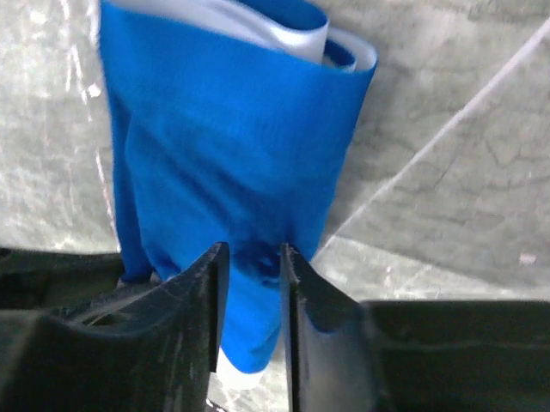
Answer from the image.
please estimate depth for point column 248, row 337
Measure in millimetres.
185 millimetres
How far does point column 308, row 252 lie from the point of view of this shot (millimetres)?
156 millimetres
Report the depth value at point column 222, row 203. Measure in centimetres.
14 centimetres
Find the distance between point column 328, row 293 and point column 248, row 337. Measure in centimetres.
11 centimetres
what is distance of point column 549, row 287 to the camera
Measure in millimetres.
124 millimetres
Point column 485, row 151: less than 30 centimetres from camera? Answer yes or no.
yes
